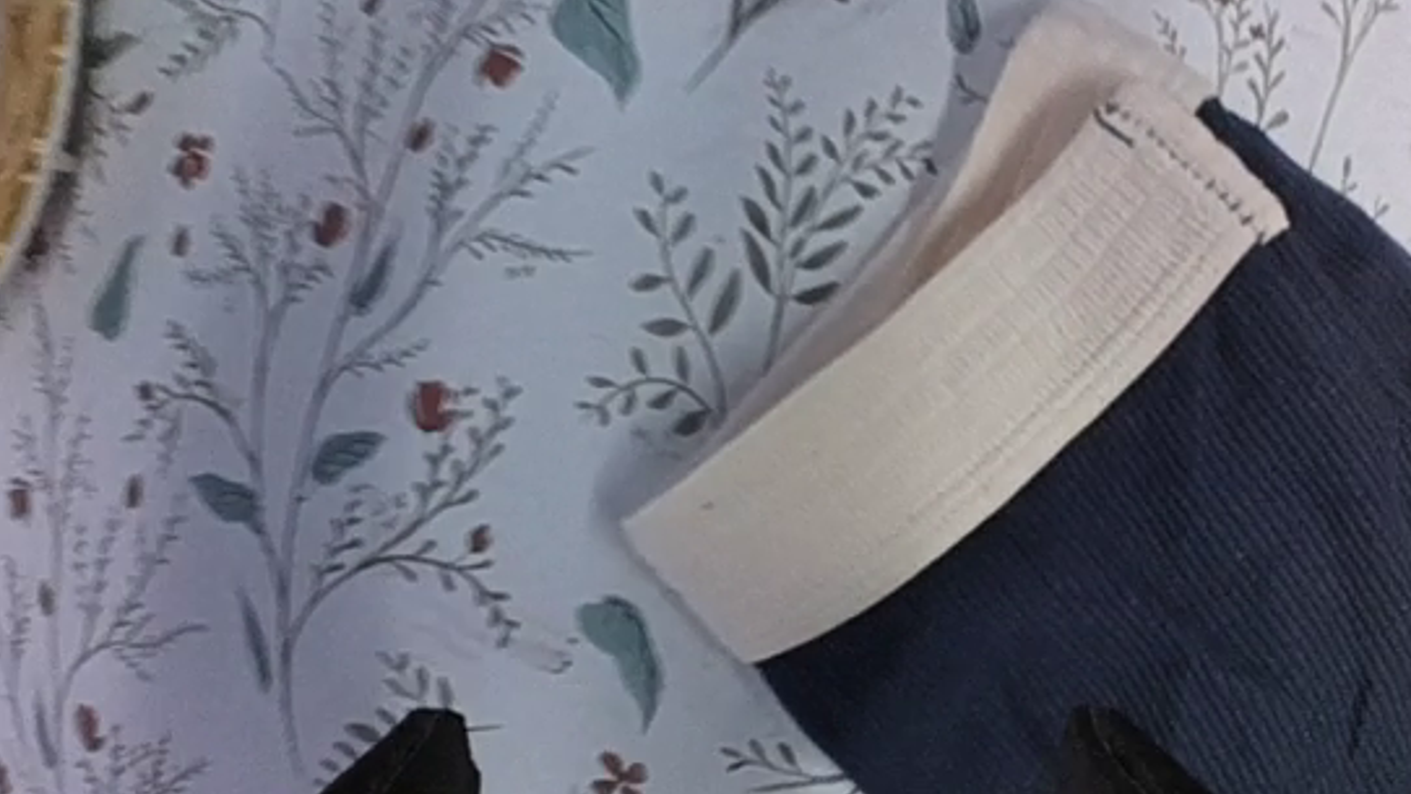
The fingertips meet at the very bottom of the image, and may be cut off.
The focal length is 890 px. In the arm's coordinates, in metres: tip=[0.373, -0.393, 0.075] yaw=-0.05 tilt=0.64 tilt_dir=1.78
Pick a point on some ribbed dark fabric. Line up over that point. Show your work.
Ribbed dark fabric: at (1310, 558)
Spot straight below the gripper: (825, 666)
Gap right in the image: about 0.080 m
Gap up in the image: about 0.017 m
Image right, in the arm's axes = (cos(yaw), sin(yaw)) = (cos(-0.05), sin(-0.05)) = (0.999, -0.050)
Image up, in the arm's axes = (-sin(yaw), cos(yaw)) = (0.050, 0.999)
Move = gap right * image right + gap up * image up = 0.080 * (0.999, -0.050) + 0.017 * (0.050, 0.999) = (0.081, 0.013) m
New position = tip + move = (0.373, -0.393) + (0.081, 0.013) = (0.454, -0.380) m
Distance to move = sqrt(0.081^2 + 0.013^2) = 0.082 m
Lined up before the move (within 0.02 m)? 0.082 >= 0.02, so no
